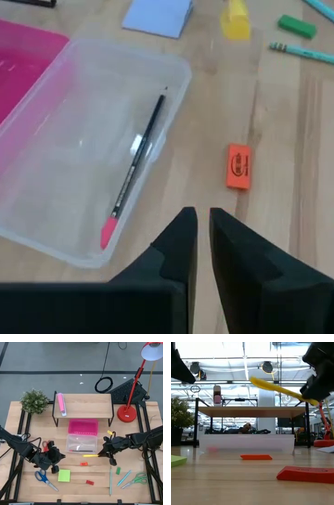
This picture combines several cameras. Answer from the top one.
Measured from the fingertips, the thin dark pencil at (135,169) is 16.3 cm away.
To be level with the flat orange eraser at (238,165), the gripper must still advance 15.8 cm.
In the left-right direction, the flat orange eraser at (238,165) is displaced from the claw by 4.5 cm to the right.
